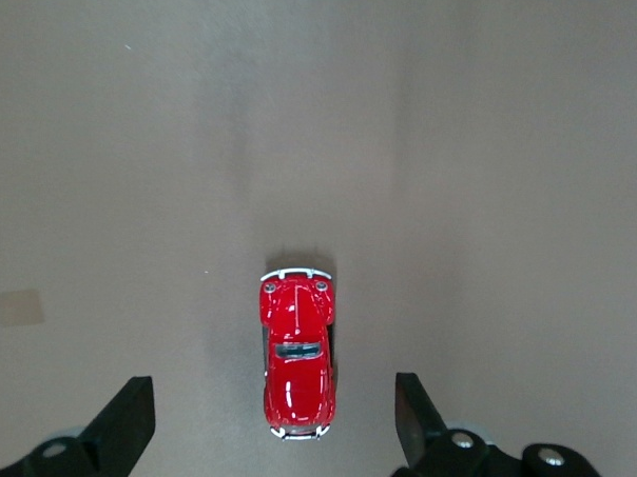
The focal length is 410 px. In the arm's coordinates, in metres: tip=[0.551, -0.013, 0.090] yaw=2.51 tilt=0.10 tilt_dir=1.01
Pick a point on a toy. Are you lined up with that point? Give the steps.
Toy: at (297, 355)
Going straight down, the gripper lands at: (284, 310)
Offset right in the image: about 0.007 m
Offset up in the image: about -0.025 m
Image right, in the arm's axes = (cos(yaw), sin(yaw)) = (cos(2.51), sin(2.51)) = (-0.807, 0.590)
Image up, in the arm's axes = (-sin(yaw), cos(yaw)) = (-0.590, -0.807)
Move = offset right * image right + offset up * image up = 0.007 * (-0.807, 0.590) + (-0.025) * (-0.590, -0.807) = (0.009, 0.024) m
New position = tip + move = (0.551, -0.013) + (0.009, 0.024) = (0.560, 0.011) m
Length of the move = sqrt(0.009^2 + 0.024^2) = 0.026 m
Lined up (within 0.02 m)? 0.026 >= 0.02, so no
